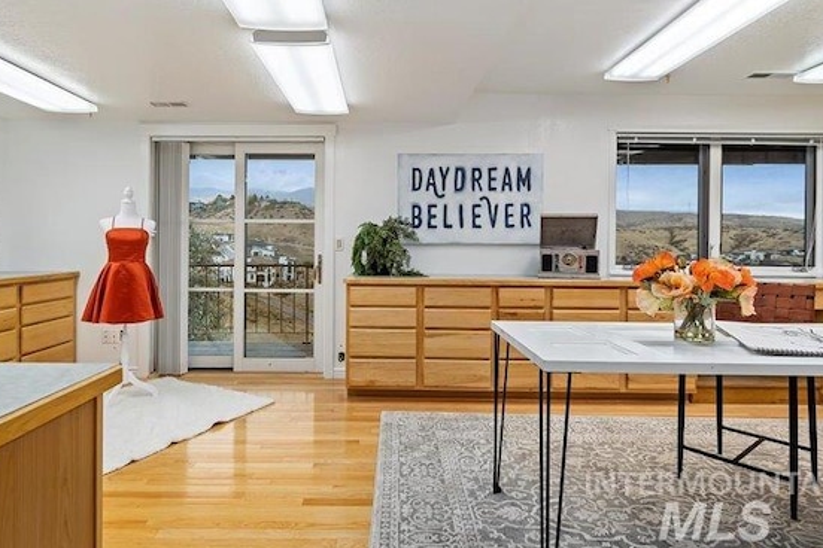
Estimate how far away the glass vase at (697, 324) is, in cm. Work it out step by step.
Edges: (696, 299), (696, 344)
Physical span ≈ 17.9 cm
Span in pixels = 344 − 299 = 45 px
Focal length ≈ 550 px
Distance = focal length × physical span ÷ span in pixels = 550 × 17.9 ÷ 45 = 218.8 cm
